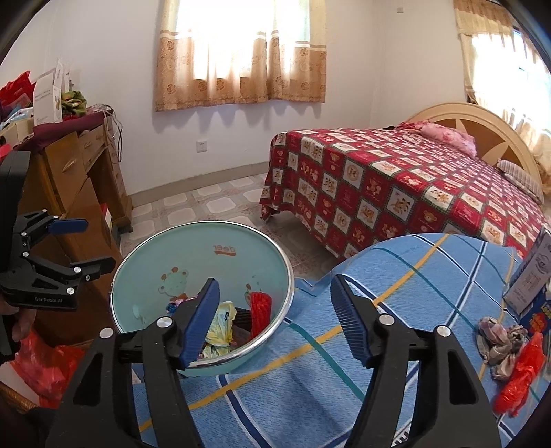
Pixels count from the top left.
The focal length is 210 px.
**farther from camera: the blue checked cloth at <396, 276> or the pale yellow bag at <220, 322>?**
The pale yellow bag

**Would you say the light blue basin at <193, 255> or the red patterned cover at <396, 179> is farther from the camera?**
The red patterned cover

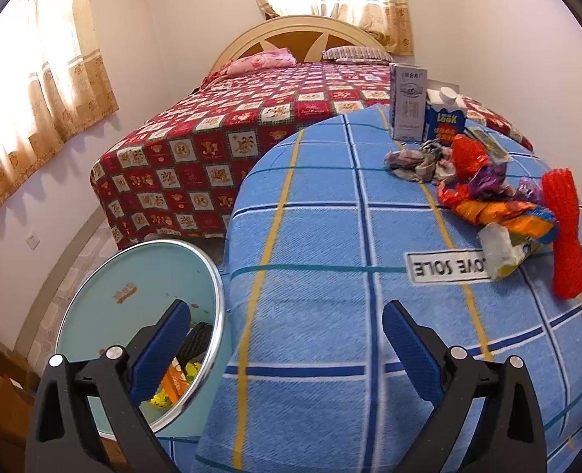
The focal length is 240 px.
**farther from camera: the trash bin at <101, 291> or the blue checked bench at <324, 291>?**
The trash bin

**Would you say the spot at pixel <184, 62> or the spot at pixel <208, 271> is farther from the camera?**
The spot at pixel <184, 62>

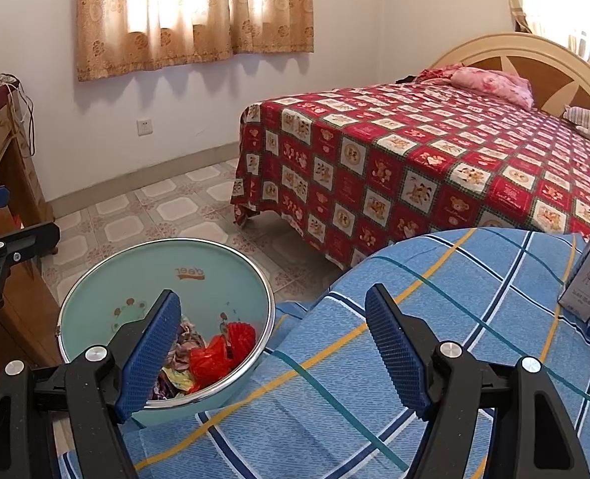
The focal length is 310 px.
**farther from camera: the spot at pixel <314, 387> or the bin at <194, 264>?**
The bin at <194, 264>

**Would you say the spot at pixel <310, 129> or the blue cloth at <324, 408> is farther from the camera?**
The spot at pixel <310, 129>

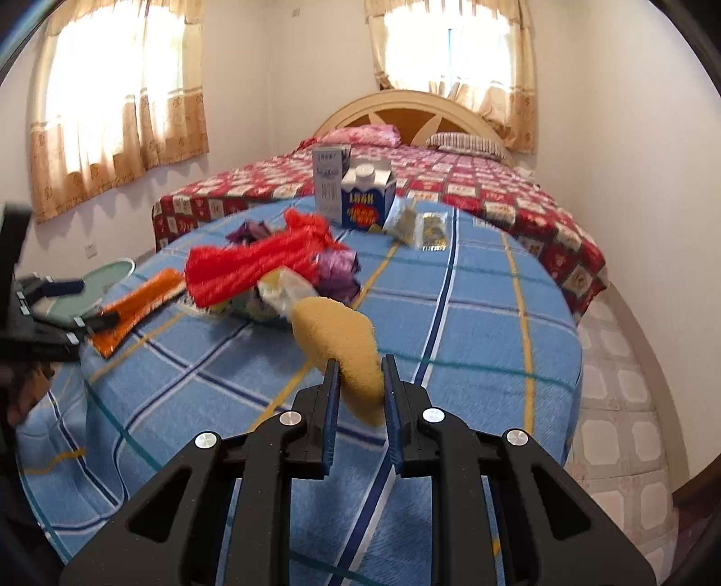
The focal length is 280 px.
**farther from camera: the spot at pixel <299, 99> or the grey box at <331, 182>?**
The spot at pixel <299, 99>

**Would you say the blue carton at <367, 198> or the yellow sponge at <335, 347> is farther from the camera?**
The blue carton

